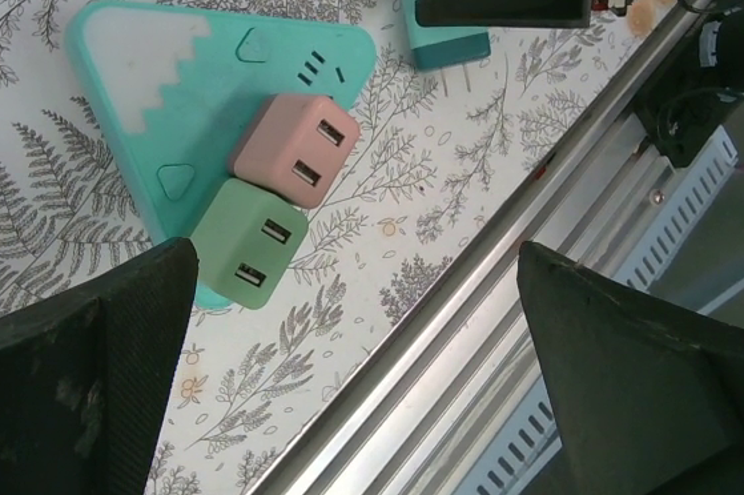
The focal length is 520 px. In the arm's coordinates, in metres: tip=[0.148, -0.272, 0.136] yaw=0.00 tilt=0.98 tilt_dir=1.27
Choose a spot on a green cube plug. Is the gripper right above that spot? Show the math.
Green cube plug: at (249, 244)
Spot straight below the gripper: (300, 240)
Offset right in the picture ≈ -0.020 m
Offset up in the picture ≈ 0.000 m
Picture right, in the arm's axes = (cos(yaw), sin(yaw)) = (cos(0.00), sin(0.00)) = (1.000, 0.000)
Picture up, in the arm's axes = (-sin(yaw), cos(yaw)) = (0.000, 1.000)
Move = offset right × picture right + offset up × picture up = -0.020 × (1.000, 0.000) + 0.000 × (0.000, 1.000) = (-0.020, 0.000) m
New position = tip + move = (0.148, -0.272) + (-0.020, 0.000) = (0.128, -0.272) m
Length of the move = √((-0.020)² + 0.000²) = 0.02000 m
Lined up (within 0.02 m)? 0.02000 ≥ 0.02, so no
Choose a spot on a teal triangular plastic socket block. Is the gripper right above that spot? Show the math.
Teal triangular plastic socket block: at (157, 91)
Spot straight below the gripper: (300, 240)
Offset right in the picture ≈ -0.050 m
Offset up in the picture ≈ 0.059 m
Picture right, in the arm's axes = (cos(yaw), sin(yaw)) = (cos(0.00), sin(0.00)) = (1.000, 0.000)
Picture up, in the arm's axes = (-sin(yaw), cos(yaw)) = (0.000, 1.000)
Move = offset right × picture right + offset up × picture up = -0.050 × (1.000, 0.000) + 0.059 × (0.000, 1.000) = (-0.050, 0.059) m
New position = tip + move = (0.148, -0.272) + (-0.050, 0.059) = (0.098, -0.213) m
Length of the move = √((-0.050)² + 0.059²) = 0.077 m
Lined up (within 0.02 m)? 0.077 ≥ 0.02, so no
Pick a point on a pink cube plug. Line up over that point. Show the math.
Pink cube plug: at (296, 151)
Spot straight below the gripper: (300, 240)
Offset right in the picture ≈ -0.003 m
Offset up in the picture ≈ 0.034 m
Picture right, in the arm's axes = (cos(yaw), sin(yaw)) = (cos(0.00), sin(0.00)) = (1.000, 0.000)
Picture up, in the arm's axes = (-sin(yaw), cos(yaw)) = (0.000, 1.000)
Move = offset right × picture right + offset up × picture up = -0.003 × (1.000, 0.000) + 0.034 × (0.000, 1.000) = (-0.003, 0.034) m
New position = tip + move = (0.148, -0.272) + (-0.003, 0.034) = (0.145, -0.238) m
Length of the move = √((-0.003)² + 0.034²) = 0.034 m
Lined up before the move (within 0.02 m)? 0.034 ≥ 0.02, so no
